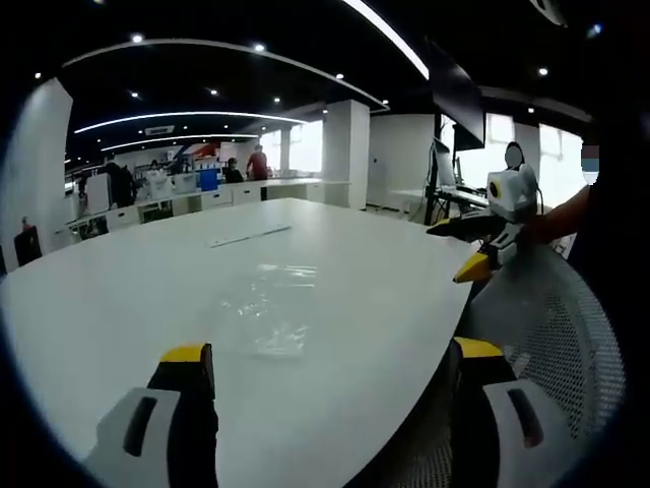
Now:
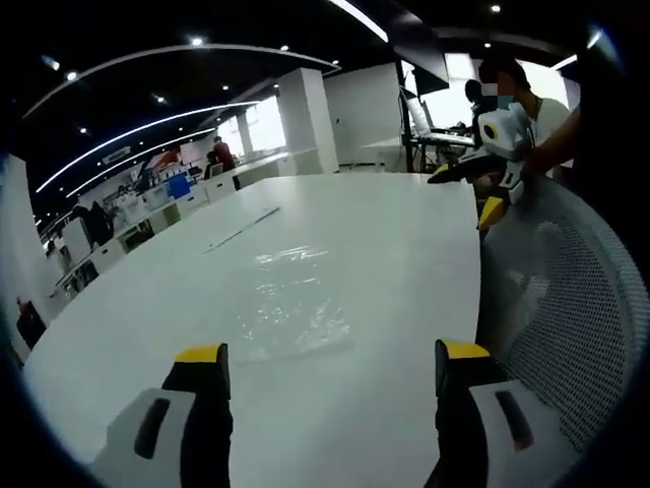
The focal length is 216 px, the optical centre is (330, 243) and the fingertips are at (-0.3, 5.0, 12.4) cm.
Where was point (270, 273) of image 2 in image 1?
[265, 282]
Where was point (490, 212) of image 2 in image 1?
[471, 267]
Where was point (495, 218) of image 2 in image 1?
[477, 273]
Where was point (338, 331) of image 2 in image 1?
[294, 346]
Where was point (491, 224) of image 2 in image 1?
[471, 279]
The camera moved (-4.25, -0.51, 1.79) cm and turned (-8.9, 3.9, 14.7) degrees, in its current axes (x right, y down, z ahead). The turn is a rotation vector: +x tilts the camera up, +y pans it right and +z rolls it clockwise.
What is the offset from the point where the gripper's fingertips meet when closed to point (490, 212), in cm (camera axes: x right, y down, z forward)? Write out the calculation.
Match in image 1: (471, 267)
Lens distortion: too large to triangulate
Depth ≈ 21.4 cm
Right of the camera ≈ 20.1 cm
Down from the camera ≈ -3.8 cm
Offset = (right, down, depth) - fingertips = (20.1, -3.8, 21.4) - (-0.3, 5.0, 12.4) = (20.4, -8.8, 9.0) cm
Is that point where the fingertips would close? no
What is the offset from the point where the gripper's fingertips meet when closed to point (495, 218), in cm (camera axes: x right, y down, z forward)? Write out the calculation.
Match in image 1: (477, 273)
Lens distortion: too large to triangulate
Depth ≈ 21.4 cm
Right of the camera ≈ 21.1 cm
Down from the camera ≈ -3.2 cm
Offset = (right, down, depth) - fingertips = (21.1, -3.2, 21.4) - (-0.3, 5.0, 12.4) = (21.4, -8.2, 9.0) cm
Is that point where the fingertips would close? no
